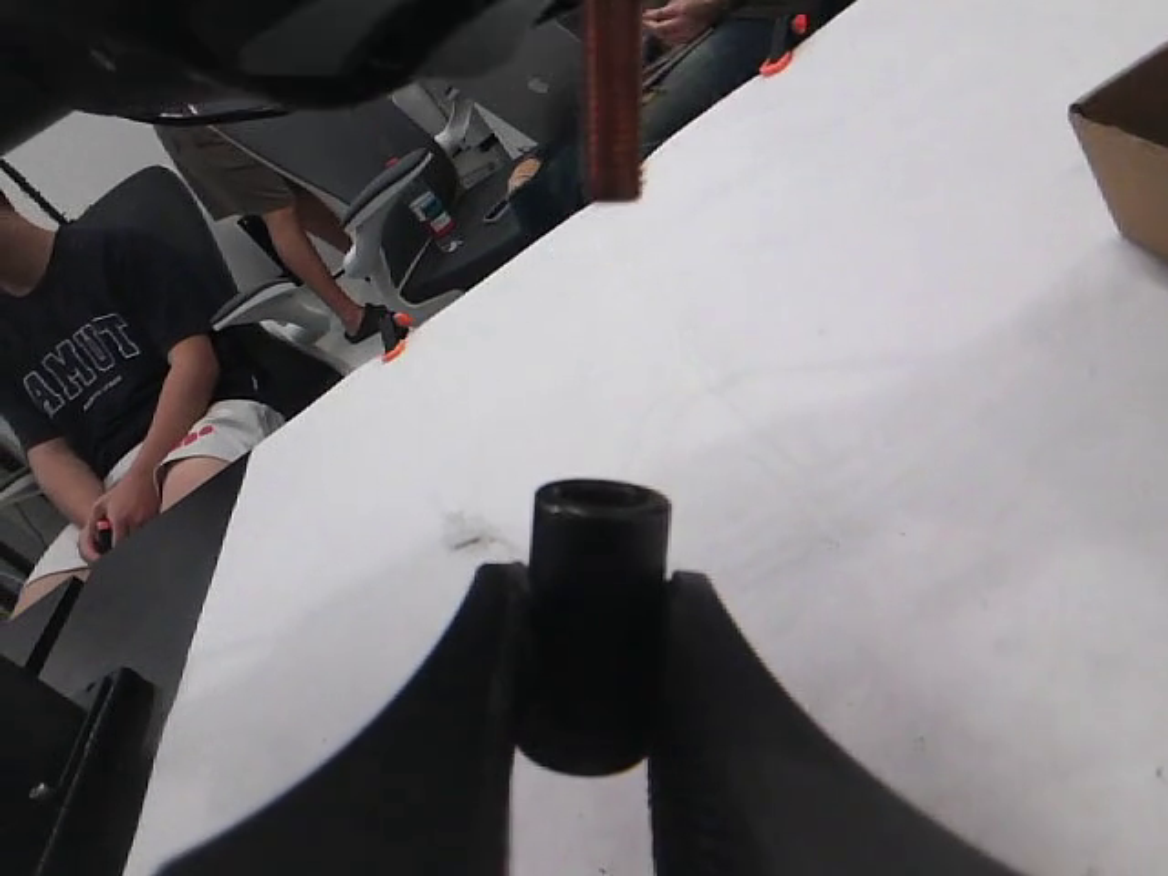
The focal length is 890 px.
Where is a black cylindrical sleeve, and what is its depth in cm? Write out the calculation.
Location: (595, 603)
Endpoints: (581, 775), (607, 480)
Size in the image = sqrt((607 - 581)^2 + (775 - 480)^2) = 296 px
Physical size: about 3.8 cm
Distance = focal length * physical size / size in the image = 890 * 3.8 / 296 = 11.4 cm
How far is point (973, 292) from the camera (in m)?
0.304
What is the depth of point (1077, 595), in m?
0.207
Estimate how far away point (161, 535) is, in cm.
64.9
